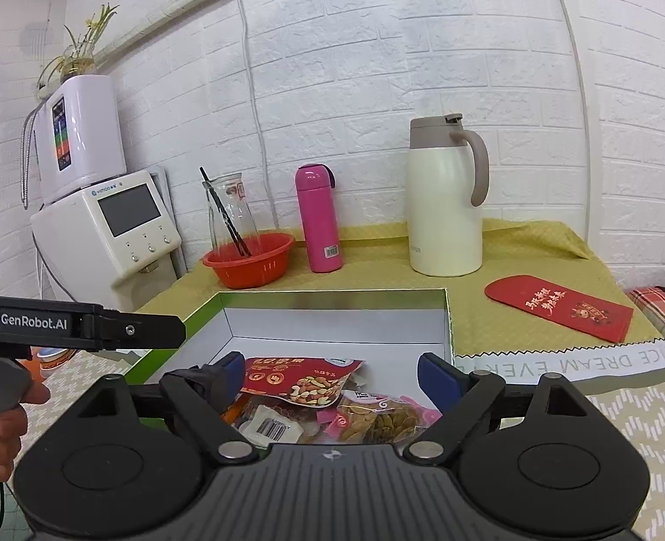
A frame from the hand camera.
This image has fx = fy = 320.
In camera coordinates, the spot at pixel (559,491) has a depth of 35 millimetres.
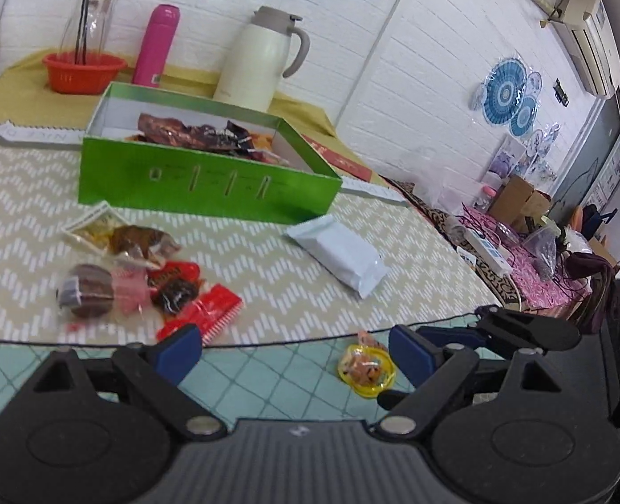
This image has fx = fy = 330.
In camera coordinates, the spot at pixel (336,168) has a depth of 647 millimetres.
